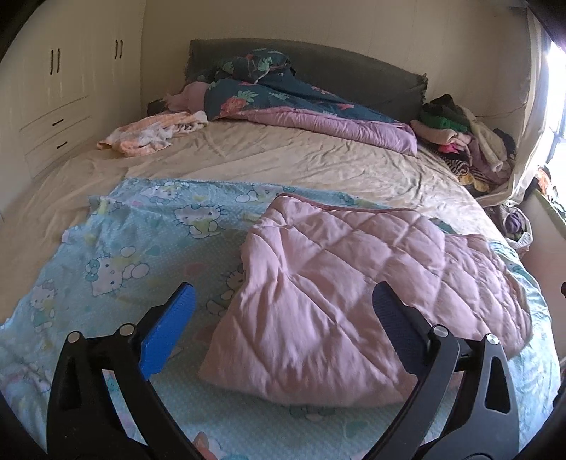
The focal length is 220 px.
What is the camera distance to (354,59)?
1.365m

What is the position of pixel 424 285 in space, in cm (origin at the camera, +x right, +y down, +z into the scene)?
(15.8, 6.6, 19.9)

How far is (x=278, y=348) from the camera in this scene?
154 mm

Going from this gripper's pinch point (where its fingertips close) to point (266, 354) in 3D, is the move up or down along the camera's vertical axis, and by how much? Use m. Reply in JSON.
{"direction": "down", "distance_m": 0.067}

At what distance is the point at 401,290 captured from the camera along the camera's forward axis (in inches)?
7.76

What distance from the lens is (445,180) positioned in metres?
0.829

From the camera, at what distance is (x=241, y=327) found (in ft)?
0.540

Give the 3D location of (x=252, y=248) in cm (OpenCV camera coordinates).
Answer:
(-3.1, 2.4, 21.9)

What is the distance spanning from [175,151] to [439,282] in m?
0.804

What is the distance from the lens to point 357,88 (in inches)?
57.10

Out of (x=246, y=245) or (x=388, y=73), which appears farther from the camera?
(x=388, y=73)

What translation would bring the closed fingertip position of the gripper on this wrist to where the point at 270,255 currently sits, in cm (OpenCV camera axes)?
(-1.2, -0.5, 8.8)

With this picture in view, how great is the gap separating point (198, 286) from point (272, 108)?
0.962m

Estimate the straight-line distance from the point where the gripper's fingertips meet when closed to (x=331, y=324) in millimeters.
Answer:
79

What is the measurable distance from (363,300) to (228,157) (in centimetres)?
59.5

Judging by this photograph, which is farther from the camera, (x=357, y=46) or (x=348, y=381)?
(x=357, y=46)

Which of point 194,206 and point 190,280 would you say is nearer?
point 190,280

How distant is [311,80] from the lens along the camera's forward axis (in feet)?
4.773

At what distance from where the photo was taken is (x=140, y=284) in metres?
0.265

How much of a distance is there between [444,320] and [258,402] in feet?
0.705

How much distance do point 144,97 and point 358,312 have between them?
275.1 centimetres

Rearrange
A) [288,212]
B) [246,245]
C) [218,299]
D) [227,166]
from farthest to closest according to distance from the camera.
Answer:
[227,166] → [288,212] → [218,299] → [246,245]

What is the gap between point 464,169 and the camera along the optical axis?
114.9cm

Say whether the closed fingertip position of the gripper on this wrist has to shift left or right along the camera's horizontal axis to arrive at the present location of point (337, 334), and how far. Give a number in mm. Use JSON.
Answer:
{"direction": "right", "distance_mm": 47}

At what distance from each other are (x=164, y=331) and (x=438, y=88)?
2.541 m

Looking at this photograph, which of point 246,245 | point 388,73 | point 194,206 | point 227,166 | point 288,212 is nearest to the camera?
point 246,245

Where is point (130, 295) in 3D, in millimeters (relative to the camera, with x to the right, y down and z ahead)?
(-221, 101, 247)
